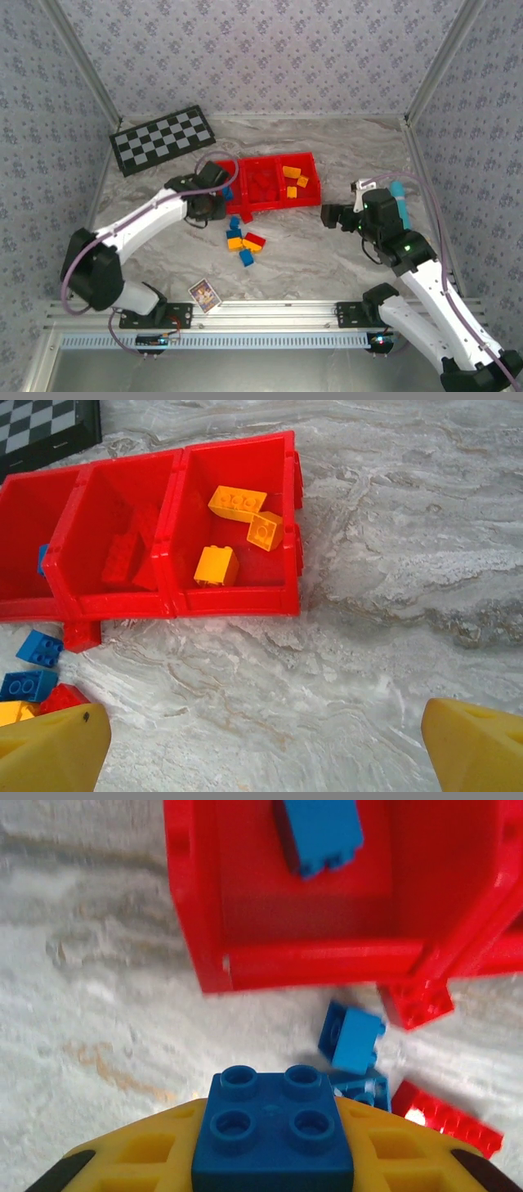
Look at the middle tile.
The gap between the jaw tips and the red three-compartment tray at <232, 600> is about 205mm.
